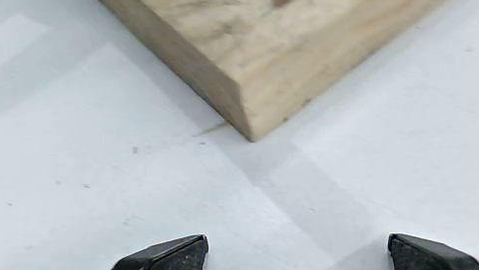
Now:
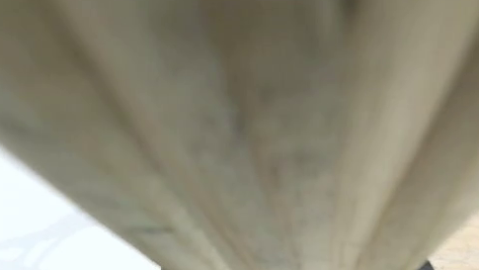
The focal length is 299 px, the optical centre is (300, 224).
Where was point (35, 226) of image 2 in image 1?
out of view
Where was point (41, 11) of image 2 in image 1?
out of view
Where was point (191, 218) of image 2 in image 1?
out of view
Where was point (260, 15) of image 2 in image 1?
out of view
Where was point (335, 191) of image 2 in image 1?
out of view
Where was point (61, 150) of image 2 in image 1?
out of view
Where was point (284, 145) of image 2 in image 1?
out of view
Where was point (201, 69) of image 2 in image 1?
out of view
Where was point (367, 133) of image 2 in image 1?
out of view
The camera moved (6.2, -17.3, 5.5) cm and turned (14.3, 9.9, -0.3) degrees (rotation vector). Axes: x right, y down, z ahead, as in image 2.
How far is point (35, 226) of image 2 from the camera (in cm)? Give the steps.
In image 1: out of view, so can't triangulate
Depth ≈ 15.9 cm
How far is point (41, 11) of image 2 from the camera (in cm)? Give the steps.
In image 1: out of view, so can't triangulate
Depth ≈ 3.8 cm
